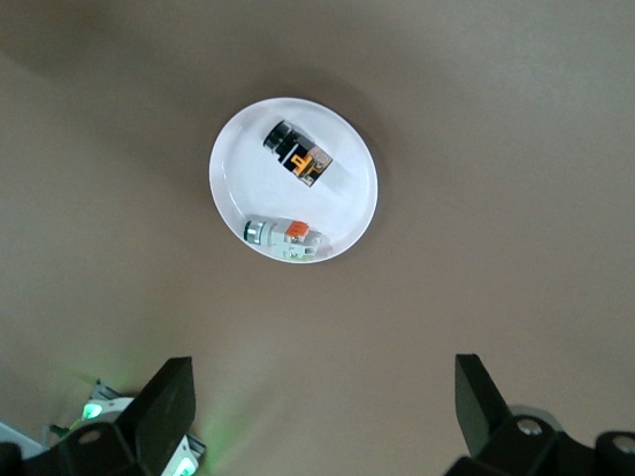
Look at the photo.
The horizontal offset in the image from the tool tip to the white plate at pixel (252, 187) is 99 millimetres to the left.
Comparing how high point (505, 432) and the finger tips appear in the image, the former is lower.
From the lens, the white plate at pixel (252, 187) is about 497 millimetres away.
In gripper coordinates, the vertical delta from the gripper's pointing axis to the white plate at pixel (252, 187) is 36 millimetres up.
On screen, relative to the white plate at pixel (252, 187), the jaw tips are lower.
